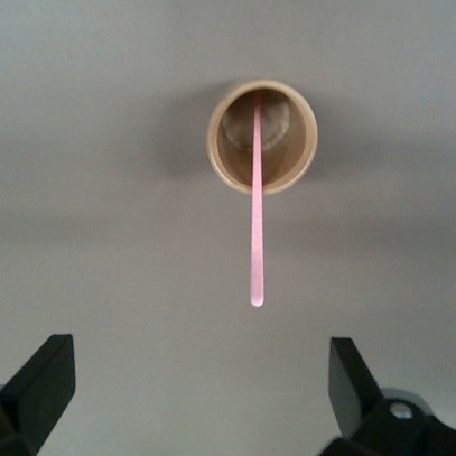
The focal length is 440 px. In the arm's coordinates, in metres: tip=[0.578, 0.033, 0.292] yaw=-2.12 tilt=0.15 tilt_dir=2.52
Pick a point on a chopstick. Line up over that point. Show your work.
Chopstick: at (257, 221)
Going straight down, the gripper lands at: (224, 173)
Offset right in the image ~ 0.026 m
Offset up in the image ~ 0.001 m
Image right, in the arm's axes = (cos(yaw), sin(yaw)) = (cos(-2.12), sin(-2.12)) = (-0.522, -0.853)
Image up, in the arm's axes = (-sin(yaw), cos(yaw)) = (0.853, -0.522)
Move = offset right * image right + offset up * image up = 0.026 * (-0.522, -0.853) + 0.001 * (0.853, -0.522) = (-0.013, -0.023) m
Goal = tip + move = (0.578, 0.033) + (-0.013, -0.023) = (0.565, 0.010) m
Length of the move = sqrt((-0.013)**2 + (-0.023)**2) = 0.026 m
Lined up before the move (within 0.02 m)? 0.026 >= 0.02, so no
